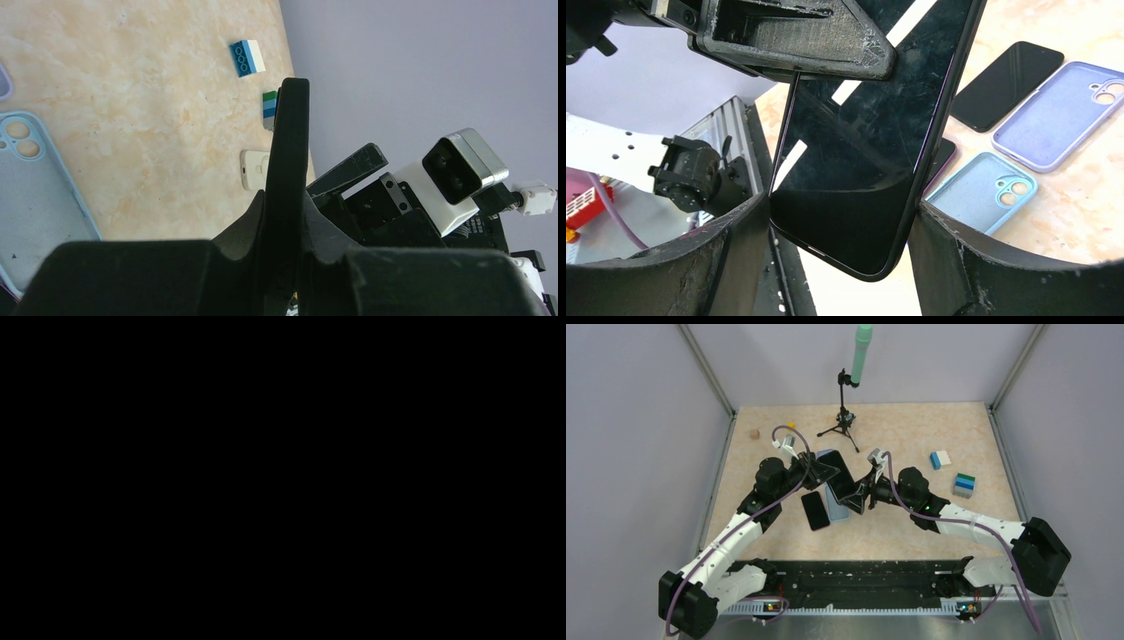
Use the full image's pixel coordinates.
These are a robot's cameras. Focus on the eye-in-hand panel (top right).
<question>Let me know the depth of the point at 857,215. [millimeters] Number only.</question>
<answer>121</answer>
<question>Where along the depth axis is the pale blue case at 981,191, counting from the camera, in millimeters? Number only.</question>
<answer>324</answer>
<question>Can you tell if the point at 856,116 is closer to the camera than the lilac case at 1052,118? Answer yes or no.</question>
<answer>yes</answer>
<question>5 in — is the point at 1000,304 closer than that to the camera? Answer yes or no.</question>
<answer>yes</answer>
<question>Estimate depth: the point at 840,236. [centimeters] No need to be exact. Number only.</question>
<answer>12</answer>
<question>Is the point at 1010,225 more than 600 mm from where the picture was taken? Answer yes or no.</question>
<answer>no</answer>
